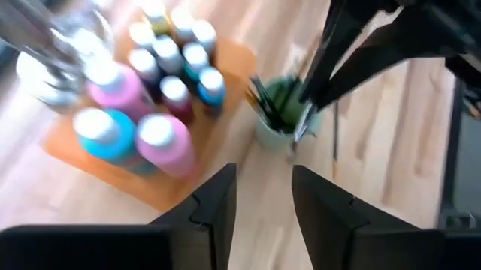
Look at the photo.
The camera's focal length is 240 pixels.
[INFO] remaining gripper advance to the cup near 274,141 (cm): 22.0
[INFO] side offset from the jaws to the orange tray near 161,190 (cm): left: 13.0
[INFO] wrist image vertical delta from the gripper's centerline to the orange tray (cm): down: 14.2
[INFO] fingers to the orange tray forward along the approach axis (cm): 21.4
[INFO] left or right from the jaws to the cup near 274,141: right
